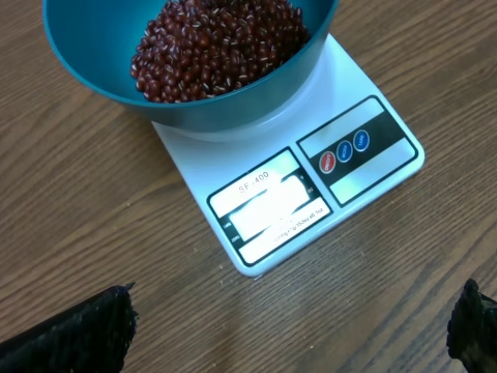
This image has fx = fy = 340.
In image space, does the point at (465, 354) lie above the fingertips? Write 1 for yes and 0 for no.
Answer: 0.
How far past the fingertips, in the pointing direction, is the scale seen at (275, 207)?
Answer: About 12.7 centimeters.
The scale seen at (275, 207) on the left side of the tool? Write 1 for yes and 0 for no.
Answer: 1
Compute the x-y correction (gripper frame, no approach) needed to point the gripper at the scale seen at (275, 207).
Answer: 1.5 centimeters to the left, 3.9 centimeters down.
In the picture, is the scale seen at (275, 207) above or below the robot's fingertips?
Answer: Above.
